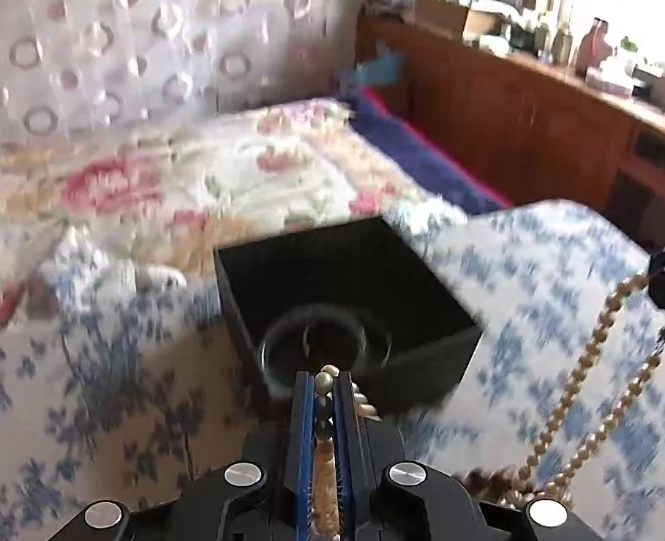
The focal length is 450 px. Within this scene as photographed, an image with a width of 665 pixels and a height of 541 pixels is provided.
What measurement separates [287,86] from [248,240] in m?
2.011

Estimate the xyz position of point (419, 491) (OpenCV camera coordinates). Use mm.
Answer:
(16, 40, 73)

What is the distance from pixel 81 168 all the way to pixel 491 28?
159.5cm

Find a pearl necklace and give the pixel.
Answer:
(606, 429)

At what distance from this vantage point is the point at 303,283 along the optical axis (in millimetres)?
325

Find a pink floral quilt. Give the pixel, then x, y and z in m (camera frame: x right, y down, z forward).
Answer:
[149,187], at (-0.442, -0.203, 1.015)

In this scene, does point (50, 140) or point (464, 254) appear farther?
point (50, 140)

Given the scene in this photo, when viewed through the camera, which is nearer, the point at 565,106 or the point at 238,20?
the point at 565,106

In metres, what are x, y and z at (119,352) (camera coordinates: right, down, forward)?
(-0.148, 0.057, 0.285)

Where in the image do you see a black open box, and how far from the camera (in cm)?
(347,274), 33.8 cm

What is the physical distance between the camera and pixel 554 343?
1.026 feet

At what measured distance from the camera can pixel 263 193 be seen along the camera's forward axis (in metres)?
1.004

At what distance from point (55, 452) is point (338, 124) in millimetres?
1269

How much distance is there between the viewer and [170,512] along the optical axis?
7.0 cm

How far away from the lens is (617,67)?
121.4 centimetres

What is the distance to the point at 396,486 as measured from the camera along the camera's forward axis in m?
0.074

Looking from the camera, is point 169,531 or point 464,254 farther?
point 464,254

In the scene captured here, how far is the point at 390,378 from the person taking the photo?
0.232 meters

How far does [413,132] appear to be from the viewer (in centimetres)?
133.5

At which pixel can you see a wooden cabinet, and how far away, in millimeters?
[581, 121], 1232 millimeters

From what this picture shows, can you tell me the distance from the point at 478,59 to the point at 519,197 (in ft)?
1.804
